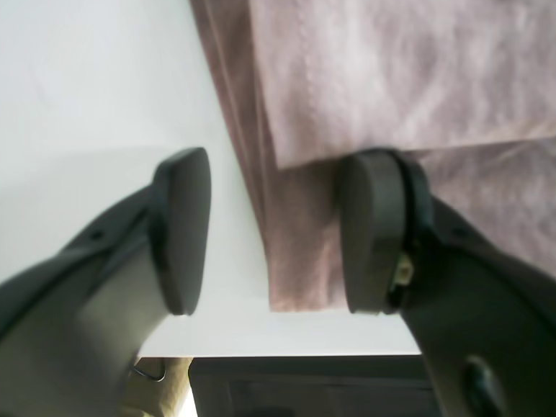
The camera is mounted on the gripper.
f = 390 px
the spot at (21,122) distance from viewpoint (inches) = 6.0
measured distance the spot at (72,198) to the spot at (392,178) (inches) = 5.2
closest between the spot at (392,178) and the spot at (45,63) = spot at (392,178)
